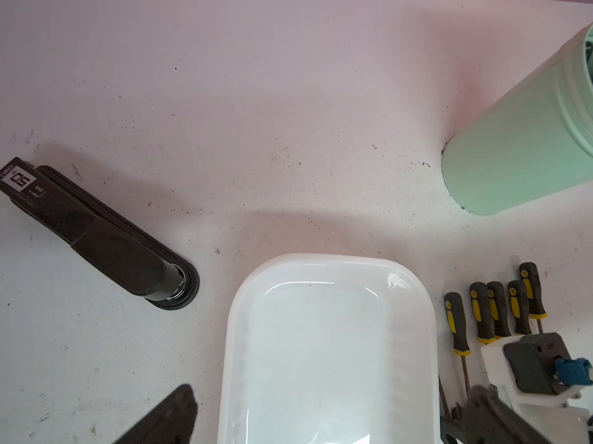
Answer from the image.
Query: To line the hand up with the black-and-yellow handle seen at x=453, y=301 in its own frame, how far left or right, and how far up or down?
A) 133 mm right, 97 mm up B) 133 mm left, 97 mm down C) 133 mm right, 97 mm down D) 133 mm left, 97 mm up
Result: C)
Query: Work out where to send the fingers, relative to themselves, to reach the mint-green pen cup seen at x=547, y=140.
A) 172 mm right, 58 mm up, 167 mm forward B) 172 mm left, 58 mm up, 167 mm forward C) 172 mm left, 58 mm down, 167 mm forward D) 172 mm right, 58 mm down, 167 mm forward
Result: A)
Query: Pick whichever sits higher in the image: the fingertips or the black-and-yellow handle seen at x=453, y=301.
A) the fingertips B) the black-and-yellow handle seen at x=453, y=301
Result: B)
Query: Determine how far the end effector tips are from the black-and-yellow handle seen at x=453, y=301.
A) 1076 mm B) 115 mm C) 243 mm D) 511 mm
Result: C)
